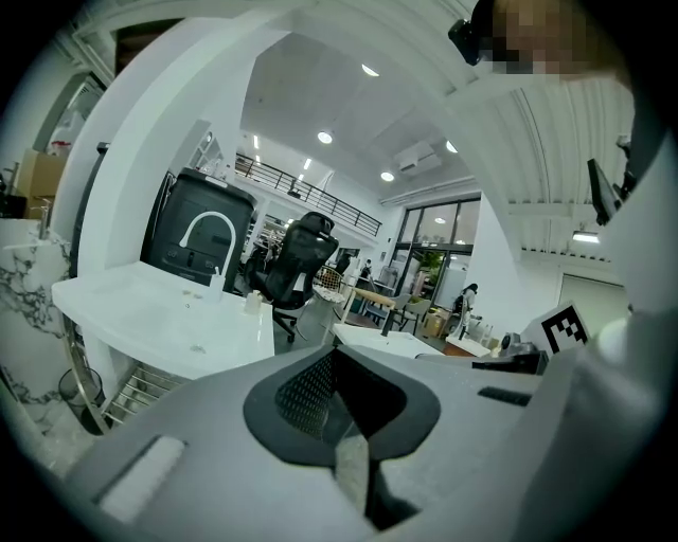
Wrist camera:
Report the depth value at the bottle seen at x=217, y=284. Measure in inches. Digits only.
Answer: 22.1
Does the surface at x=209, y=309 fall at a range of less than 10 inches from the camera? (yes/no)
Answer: No
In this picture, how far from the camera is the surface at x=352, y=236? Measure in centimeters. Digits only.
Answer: 668.9
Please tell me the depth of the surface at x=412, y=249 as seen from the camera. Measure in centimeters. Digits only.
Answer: 593.6
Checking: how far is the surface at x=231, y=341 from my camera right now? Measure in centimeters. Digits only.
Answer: 40.2
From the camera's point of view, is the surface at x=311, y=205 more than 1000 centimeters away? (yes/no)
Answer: No
